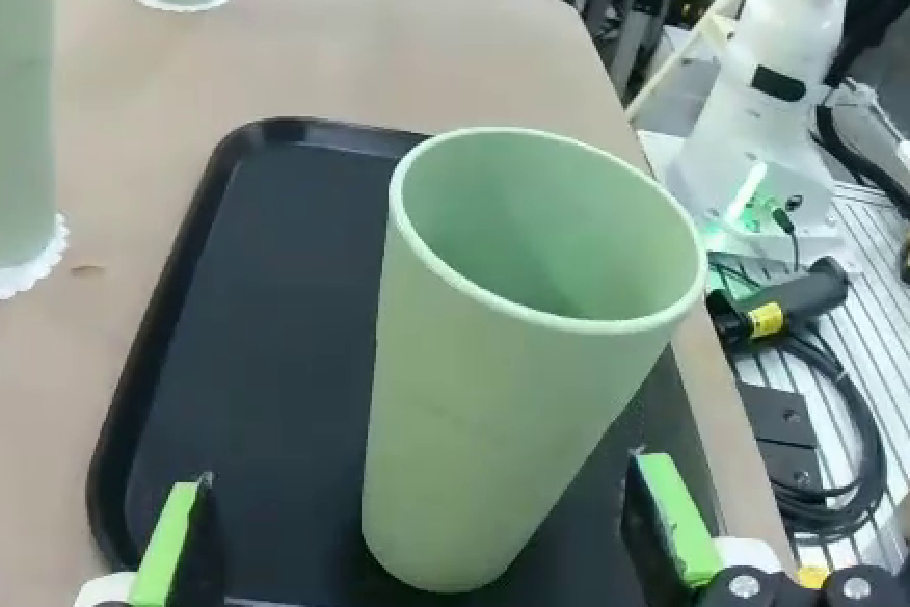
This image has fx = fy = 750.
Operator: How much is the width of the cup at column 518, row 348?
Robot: Just about 7.1 cm.
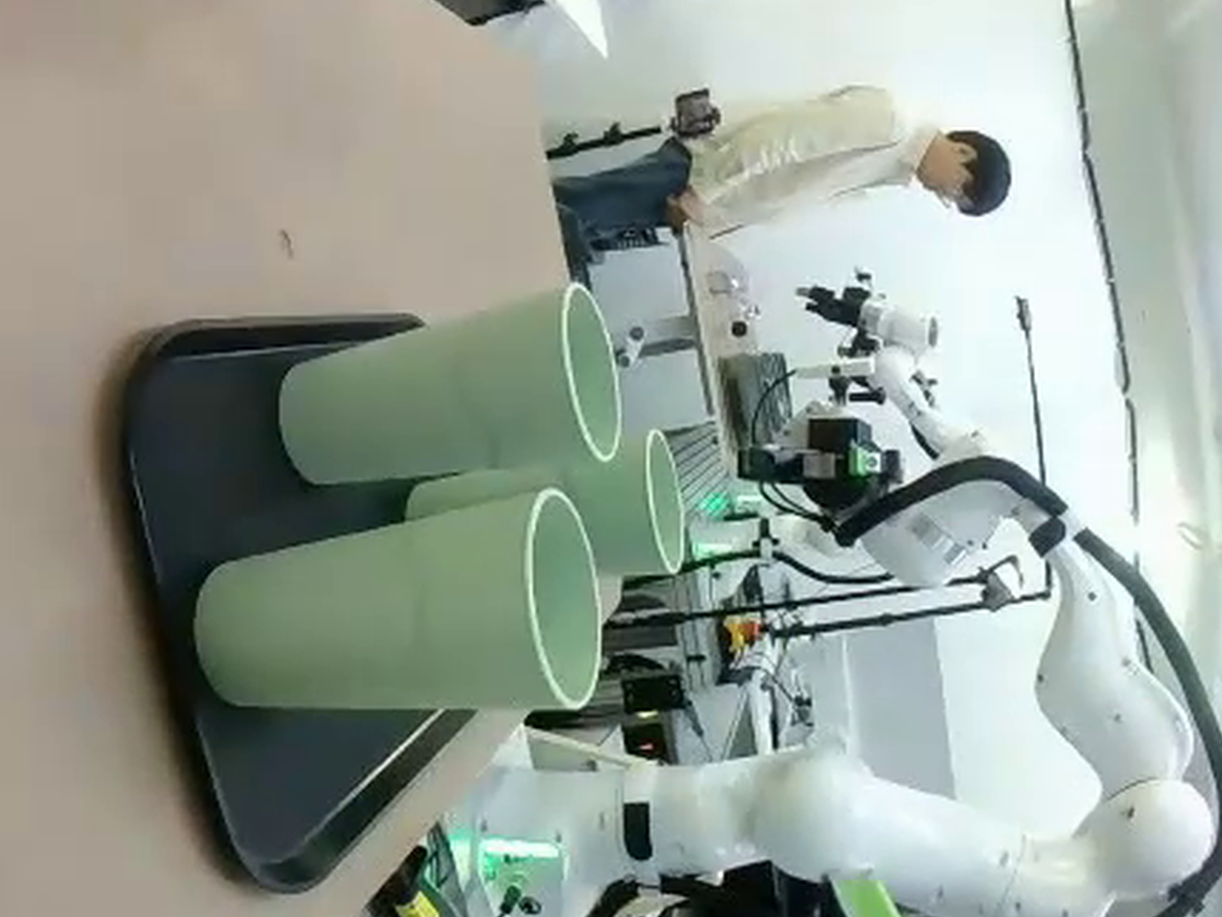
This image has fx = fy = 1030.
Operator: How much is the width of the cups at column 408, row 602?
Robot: Just about 7.1 cm.
